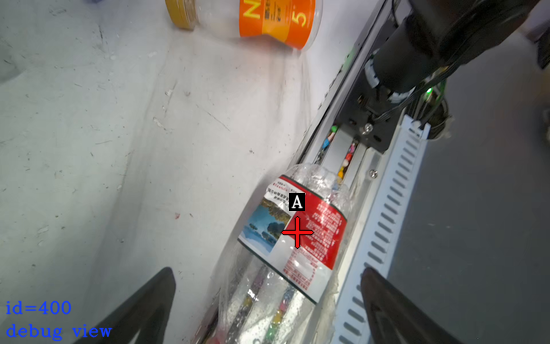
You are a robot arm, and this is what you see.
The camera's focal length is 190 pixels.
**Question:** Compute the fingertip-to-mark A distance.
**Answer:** 5.3 cm

